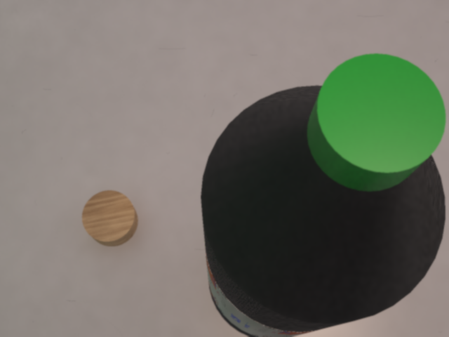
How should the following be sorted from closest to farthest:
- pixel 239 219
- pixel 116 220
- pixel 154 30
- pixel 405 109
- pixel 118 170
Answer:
pixel 405 109 < pixel 239 219 < pixel 116 220 < pixel 118 170 < pixel 154 30

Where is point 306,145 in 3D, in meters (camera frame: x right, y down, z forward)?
(0.021, -0.006, 0.154)

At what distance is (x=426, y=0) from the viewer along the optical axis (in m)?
0.51

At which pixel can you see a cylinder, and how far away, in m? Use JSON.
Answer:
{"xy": [110, 218], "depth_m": 0.425}

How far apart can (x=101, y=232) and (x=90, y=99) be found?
115 millimetres

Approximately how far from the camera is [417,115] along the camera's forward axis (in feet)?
0.45

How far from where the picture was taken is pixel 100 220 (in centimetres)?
42.5

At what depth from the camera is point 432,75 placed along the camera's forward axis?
48.6 centimetres

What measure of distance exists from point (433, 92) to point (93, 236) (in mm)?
323

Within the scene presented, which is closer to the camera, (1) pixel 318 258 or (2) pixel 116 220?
(1) pixel 318 258

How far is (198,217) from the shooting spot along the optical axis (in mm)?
447

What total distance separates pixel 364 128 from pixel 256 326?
19.0 cm

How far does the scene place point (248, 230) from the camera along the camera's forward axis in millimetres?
187

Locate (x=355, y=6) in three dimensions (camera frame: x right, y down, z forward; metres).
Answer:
(0.111, -0.138, 0.504)

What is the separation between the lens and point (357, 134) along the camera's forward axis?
0.14 m

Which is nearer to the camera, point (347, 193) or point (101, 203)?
point (347, 193)

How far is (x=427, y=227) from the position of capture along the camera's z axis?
0.19 metres

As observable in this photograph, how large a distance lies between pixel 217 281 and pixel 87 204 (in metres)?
0.19
